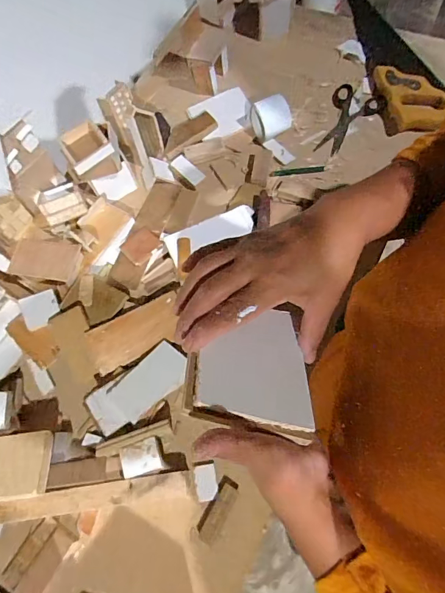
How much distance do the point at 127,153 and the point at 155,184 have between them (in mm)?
91

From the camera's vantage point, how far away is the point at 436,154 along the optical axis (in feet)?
1.196

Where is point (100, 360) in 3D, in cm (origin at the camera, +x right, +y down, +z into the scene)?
(-16.1, 8.5, 52.4)

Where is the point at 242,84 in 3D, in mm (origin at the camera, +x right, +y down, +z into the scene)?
(36, -380, 714)

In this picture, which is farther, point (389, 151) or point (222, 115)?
point (222, 115)

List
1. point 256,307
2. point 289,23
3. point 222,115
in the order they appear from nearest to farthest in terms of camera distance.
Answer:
point 256,307 → point 222,115 → point 289,23

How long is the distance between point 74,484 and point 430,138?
20.75 inches

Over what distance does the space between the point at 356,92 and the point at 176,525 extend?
2.337 feet

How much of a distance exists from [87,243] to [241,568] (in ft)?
1.524

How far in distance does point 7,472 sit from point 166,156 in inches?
20.15

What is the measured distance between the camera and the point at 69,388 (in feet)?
1.752

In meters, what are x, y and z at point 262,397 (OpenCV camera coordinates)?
(0.044, 0.111, 0.437)

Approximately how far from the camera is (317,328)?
0.325m

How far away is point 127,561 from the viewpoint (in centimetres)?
45.5

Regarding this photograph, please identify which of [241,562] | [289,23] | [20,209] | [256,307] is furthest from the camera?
[289,23]

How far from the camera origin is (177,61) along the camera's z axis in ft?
2.522

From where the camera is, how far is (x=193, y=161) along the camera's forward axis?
0.649 m

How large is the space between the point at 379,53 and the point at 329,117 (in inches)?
6.77

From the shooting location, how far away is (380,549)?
0.843ft

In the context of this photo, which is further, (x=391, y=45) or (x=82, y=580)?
(x=391, y=45)

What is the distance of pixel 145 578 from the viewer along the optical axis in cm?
44.7

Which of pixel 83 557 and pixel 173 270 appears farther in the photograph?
pixel 173 270

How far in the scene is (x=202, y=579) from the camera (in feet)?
1.423
